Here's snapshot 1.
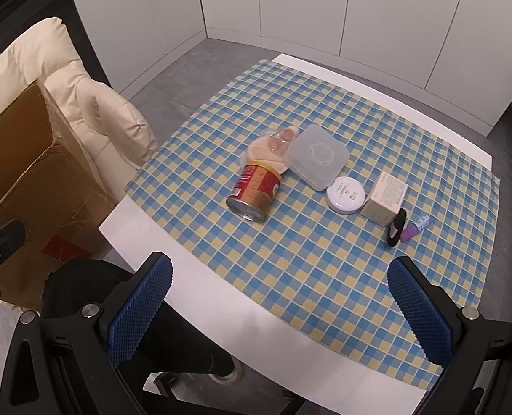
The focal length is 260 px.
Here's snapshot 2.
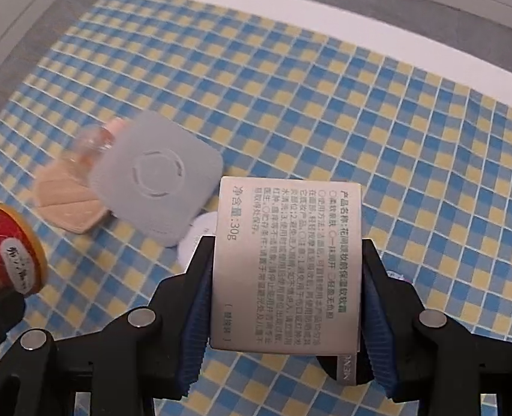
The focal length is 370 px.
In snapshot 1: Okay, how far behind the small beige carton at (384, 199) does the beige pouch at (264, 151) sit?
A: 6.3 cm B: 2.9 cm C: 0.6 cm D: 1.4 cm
A
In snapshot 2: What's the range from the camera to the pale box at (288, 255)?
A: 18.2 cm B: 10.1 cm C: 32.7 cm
B
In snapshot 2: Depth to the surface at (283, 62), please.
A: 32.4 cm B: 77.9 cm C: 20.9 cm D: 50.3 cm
A
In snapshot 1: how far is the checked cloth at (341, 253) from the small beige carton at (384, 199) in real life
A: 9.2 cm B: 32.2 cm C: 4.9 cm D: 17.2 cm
A
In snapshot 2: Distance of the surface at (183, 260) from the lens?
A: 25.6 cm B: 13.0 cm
A
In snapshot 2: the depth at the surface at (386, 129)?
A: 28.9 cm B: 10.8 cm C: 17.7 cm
A
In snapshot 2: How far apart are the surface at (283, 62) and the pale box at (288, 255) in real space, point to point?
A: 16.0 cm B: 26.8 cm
B
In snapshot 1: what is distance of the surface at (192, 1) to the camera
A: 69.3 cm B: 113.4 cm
B
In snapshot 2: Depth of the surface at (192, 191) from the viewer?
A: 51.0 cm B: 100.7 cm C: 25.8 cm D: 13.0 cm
C
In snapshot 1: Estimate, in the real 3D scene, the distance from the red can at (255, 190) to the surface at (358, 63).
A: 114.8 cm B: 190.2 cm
A
